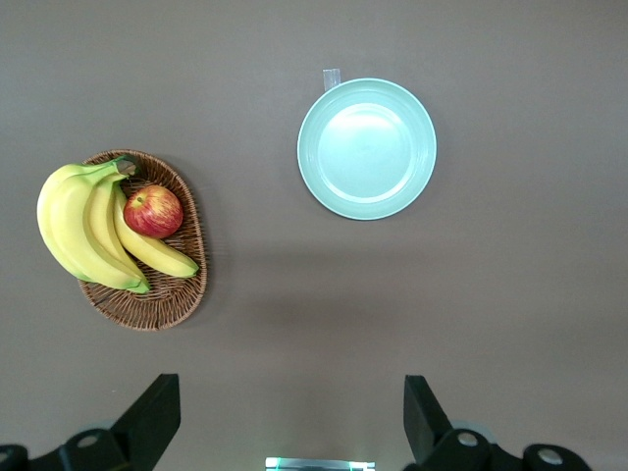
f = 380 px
Is a leftward sweep from the image centre the one that risks meeting the apple?
yes
To reach the banana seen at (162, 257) from the image centre, should the gripper move away from or towards the image's left edge?
towards
To retreat from the apple, should a gripper at the image's centre head left or right in the picture?
right
